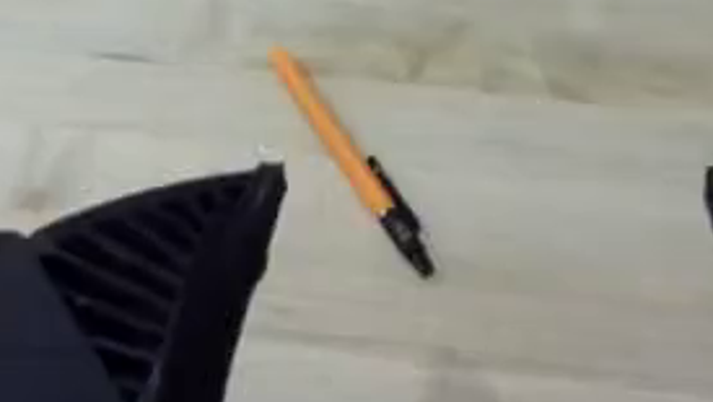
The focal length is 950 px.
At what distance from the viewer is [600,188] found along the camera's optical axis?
0.420m

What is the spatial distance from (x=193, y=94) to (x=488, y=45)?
147 millimetres

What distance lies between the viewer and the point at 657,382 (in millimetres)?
376

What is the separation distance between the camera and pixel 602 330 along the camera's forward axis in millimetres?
389

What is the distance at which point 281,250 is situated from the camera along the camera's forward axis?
42.8 cm

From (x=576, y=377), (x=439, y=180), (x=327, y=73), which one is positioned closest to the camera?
(x=576, y=377)

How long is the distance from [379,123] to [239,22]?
10.0cm

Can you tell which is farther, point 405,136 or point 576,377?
point 405,136

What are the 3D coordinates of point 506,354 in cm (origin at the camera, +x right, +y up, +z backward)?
(6.2, -6.2, -39.1)

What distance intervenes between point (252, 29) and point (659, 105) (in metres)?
0.209

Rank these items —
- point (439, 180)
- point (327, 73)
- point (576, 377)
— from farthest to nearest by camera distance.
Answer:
point (327, 73) → point (439, 180) → point (576, 377)

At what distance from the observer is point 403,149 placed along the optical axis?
0.445 metres

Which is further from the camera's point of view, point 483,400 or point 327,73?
point 327,73

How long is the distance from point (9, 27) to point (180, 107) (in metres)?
0.112

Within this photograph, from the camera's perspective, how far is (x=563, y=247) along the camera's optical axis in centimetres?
40.9

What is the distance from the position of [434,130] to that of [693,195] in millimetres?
123

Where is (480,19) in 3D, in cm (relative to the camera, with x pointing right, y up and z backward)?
(6.4, 9.3, -47.7)

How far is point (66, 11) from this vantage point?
0.515 metres

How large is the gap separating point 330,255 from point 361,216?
23mm

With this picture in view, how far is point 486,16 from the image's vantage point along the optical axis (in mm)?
478

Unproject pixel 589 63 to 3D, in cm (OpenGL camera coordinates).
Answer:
(11.5, 6.8, -45.5)

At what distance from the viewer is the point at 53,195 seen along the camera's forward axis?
18.04 inches

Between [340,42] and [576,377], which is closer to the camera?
[576,377]
